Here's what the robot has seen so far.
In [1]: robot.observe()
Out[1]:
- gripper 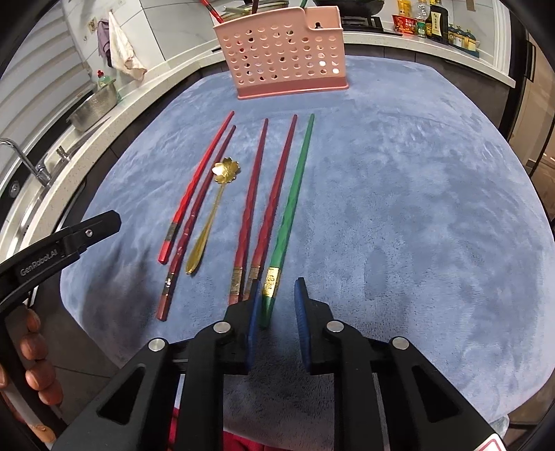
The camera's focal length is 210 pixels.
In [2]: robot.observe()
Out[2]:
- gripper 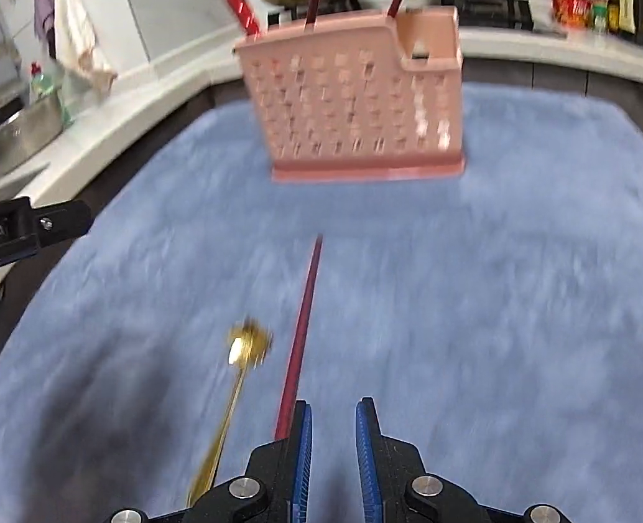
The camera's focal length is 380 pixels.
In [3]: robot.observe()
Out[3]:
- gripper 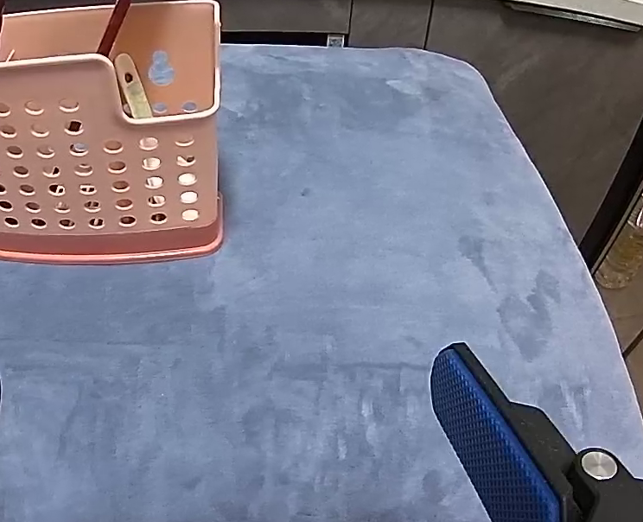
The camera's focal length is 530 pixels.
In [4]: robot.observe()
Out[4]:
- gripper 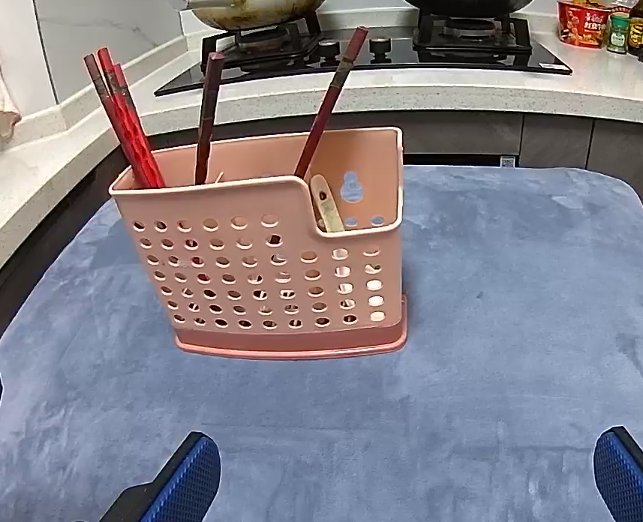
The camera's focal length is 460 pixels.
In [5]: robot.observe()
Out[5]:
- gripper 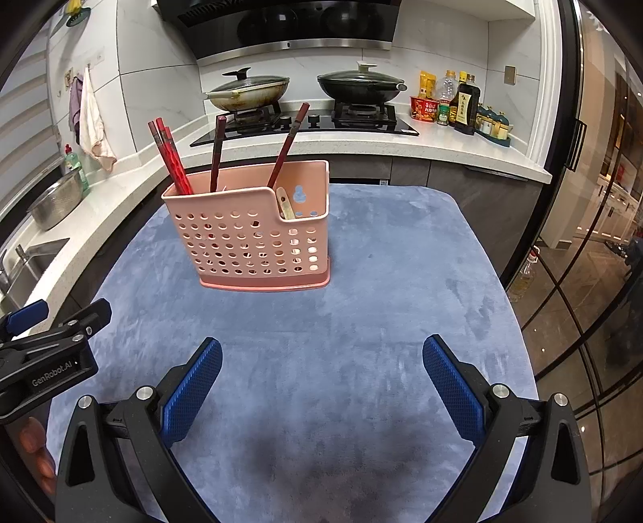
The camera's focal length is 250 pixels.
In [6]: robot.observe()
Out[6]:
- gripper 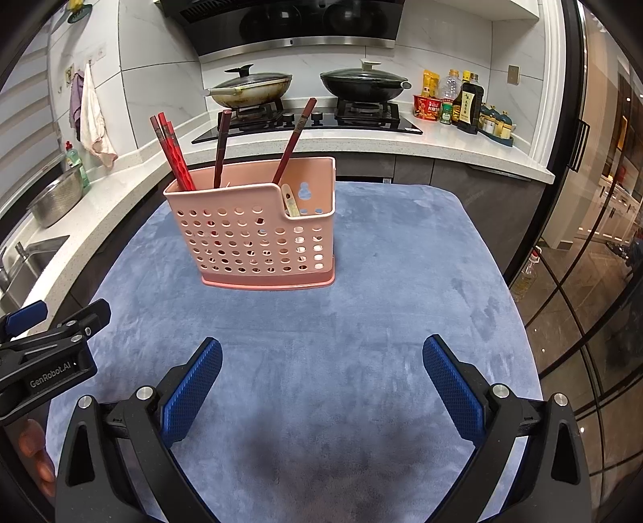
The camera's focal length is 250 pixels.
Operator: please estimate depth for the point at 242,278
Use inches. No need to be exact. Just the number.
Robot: 12
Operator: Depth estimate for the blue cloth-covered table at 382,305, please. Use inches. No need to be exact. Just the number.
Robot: 12
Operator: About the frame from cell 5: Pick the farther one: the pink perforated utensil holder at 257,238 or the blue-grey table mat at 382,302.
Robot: blue-grey table mat
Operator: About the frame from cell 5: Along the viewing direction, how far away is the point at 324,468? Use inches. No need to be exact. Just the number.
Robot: 7
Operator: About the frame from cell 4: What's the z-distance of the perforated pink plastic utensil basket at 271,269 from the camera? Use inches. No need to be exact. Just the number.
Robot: 12
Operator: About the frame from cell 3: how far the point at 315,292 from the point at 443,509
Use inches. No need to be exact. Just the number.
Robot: 6
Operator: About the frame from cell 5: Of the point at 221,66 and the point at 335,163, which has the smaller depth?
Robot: point at 335,163
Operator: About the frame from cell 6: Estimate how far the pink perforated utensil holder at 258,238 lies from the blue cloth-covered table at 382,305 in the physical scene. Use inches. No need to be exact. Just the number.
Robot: 6
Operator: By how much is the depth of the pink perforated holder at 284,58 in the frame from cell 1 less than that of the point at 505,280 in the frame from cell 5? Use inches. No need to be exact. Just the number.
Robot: 30
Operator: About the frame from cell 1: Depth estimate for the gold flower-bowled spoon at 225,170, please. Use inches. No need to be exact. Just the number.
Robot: 8
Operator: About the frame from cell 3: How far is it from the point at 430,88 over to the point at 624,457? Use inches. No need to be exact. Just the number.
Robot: 15
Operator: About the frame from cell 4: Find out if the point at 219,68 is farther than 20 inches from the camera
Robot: No.
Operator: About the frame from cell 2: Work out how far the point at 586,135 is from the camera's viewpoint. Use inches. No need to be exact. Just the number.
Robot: 14
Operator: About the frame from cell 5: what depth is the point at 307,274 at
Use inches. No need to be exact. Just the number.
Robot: 12
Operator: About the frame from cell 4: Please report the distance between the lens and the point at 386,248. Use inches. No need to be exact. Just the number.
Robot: 11
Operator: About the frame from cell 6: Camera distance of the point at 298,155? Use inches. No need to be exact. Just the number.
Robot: 25
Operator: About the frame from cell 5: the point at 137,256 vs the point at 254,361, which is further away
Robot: point at 137,256
